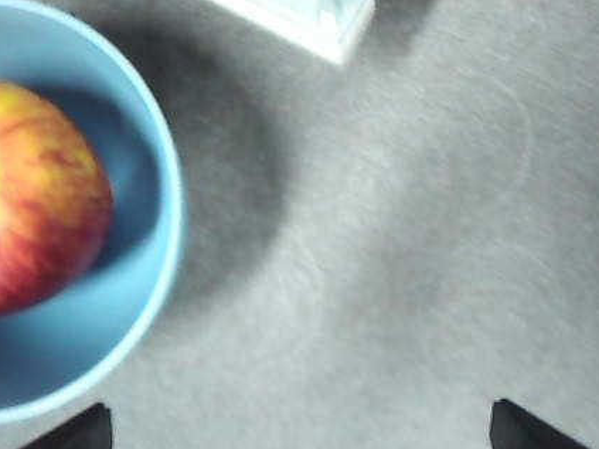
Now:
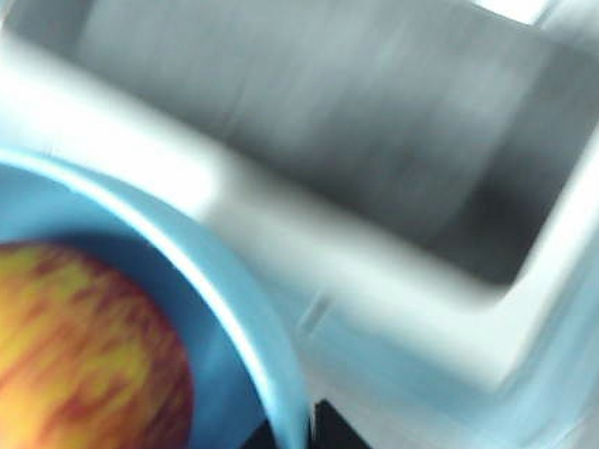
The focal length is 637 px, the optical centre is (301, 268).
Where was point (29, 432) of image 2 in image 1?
moved
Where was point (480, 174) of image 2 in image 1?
out of view
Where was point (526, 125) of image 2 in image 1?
out of view
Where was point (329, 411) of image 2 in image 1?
on the gripper
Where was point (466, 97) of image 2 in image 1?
out of view
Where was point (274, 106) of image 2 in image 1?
out of view
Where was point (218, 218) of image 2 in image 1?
out of view
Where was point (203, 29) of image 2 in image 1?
out of view
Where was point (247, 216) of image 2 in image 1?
out of view
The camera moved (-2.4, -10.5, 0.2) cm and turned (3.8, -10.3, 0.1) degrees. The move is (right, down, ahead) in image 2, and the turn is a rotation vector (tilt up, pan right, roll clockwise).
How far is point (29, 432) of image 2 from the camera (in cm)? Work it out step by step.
Same point in image 1: it moved, so can't triangulate
Estimated depth ≈ 9.0 cm
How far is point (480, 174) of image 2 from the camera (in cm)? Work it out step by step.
Same point in image 1: out of view, so can't triangulate
Estimated depth ≈ 23.3 cm
